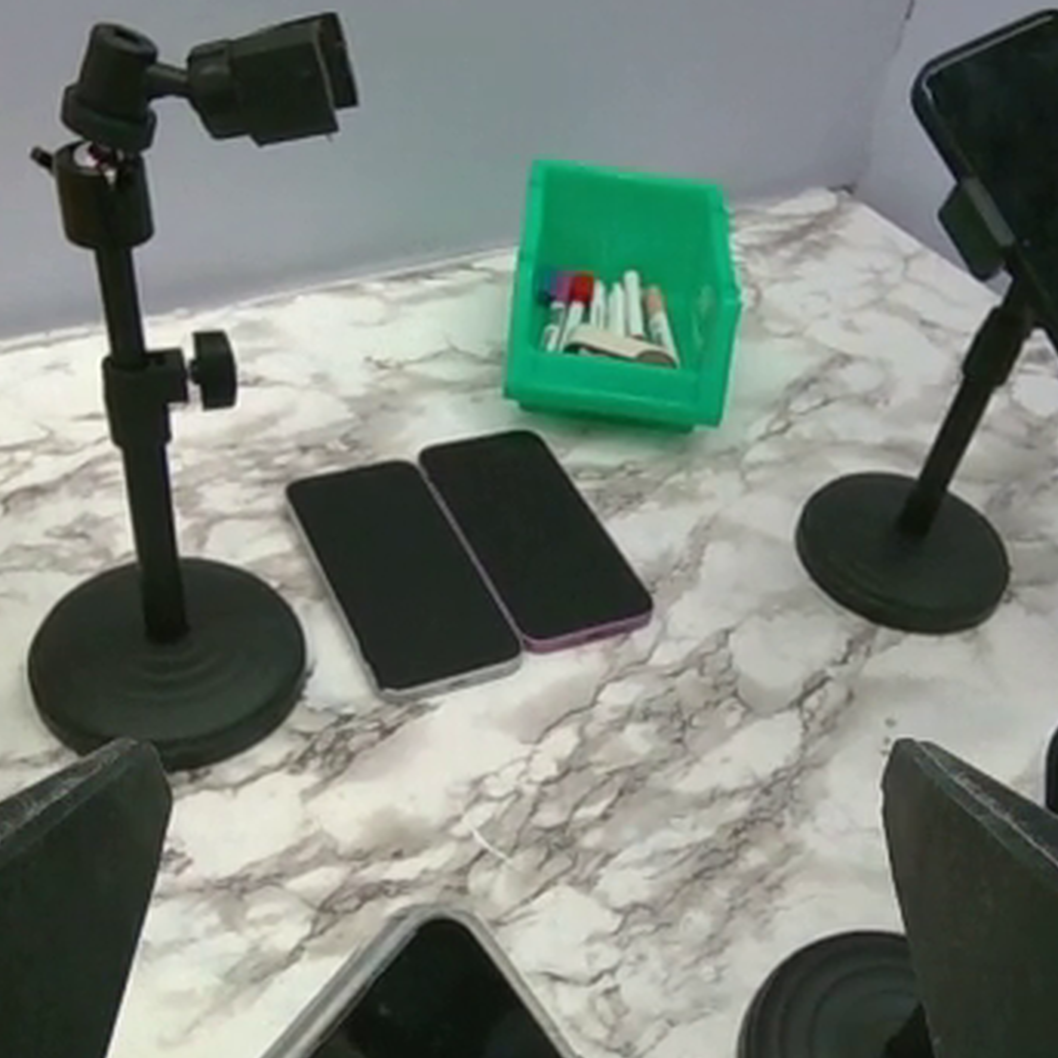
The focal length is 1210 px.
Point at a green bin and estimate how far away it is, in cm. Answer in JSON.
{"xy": [601, 219], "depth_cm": 75.3}
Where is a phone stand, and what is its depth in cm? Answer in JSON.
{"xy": [887, 542], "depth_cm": 62.2}
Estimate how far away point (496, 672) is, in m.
0.536
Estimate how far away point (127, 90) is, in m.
0.347
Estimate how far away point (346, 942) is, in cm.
43.7
